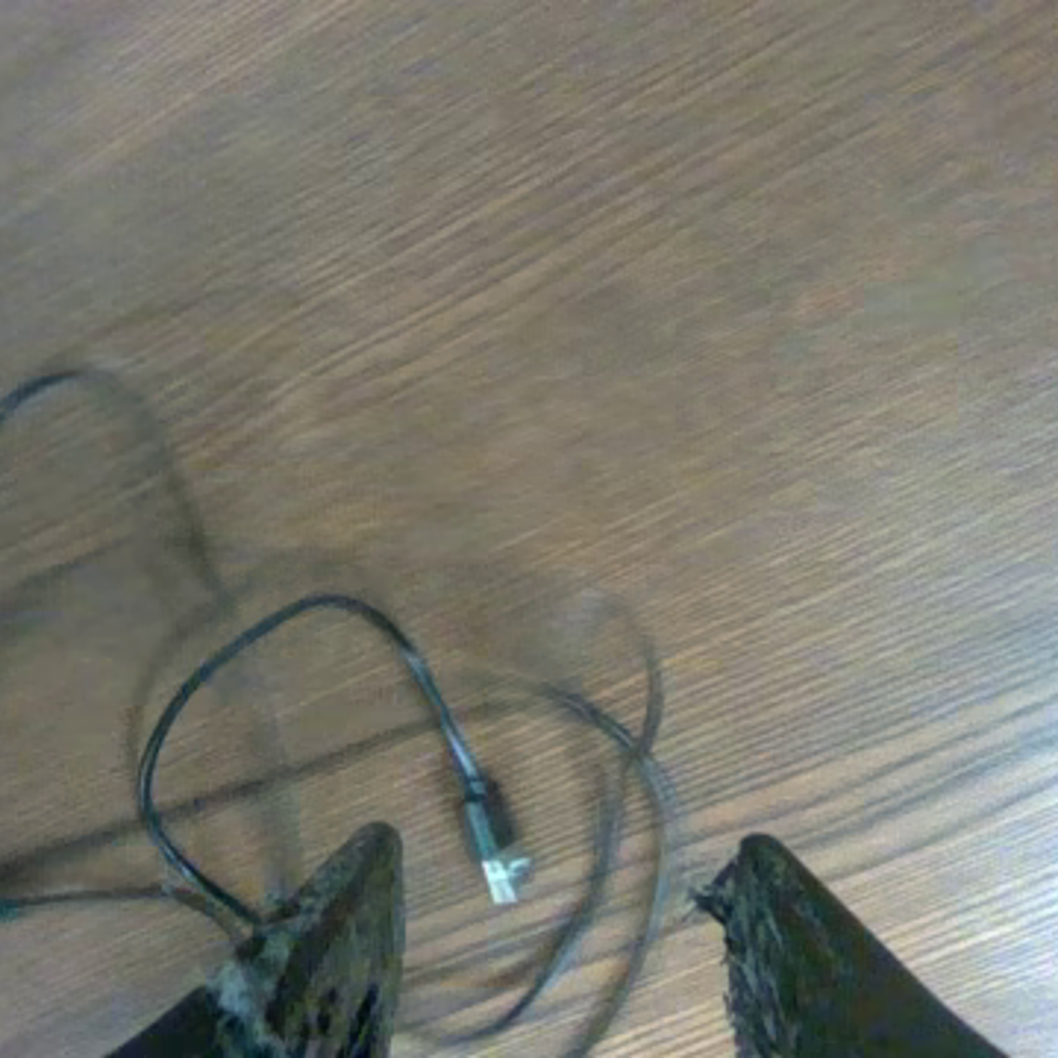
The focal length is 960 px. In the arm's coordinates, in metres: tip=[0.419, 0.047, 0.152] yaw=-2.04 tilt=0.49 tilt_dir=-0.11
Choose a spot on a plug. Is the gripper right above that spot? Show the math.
Plug: at (486, 812)
Going straight down, the gripper lands at: (686, 674)
Offset right in the picture ≈ -0.054 m
Offset up in the picture ≈ -0.040 m
Picture right, in the arm's axes = (cos(yaw), sin(yaw)) = (cos(-2.04), sin(-2.04)) = (-0.452, -0.892)
Picture up, in the arm's axes = (-sin(yaw), cos(yaw)) = (0.892, -0.452)
Move = offset right × picture right + offset up × picture up = -0.054 × (-0.452, -0.892) + (-0.040) × (0.892, -0.452) = (-0.011, 0.066) m
New position = tip + move = (0.419, 0.047) + (-0.011, 0.066) = (0.408, 0.113) m
Distance to move = √((-0.011)² + 0.066²) = 0.067 m
Lined up (within 0.02 m)? 0.067 ≥ 0.02, so no
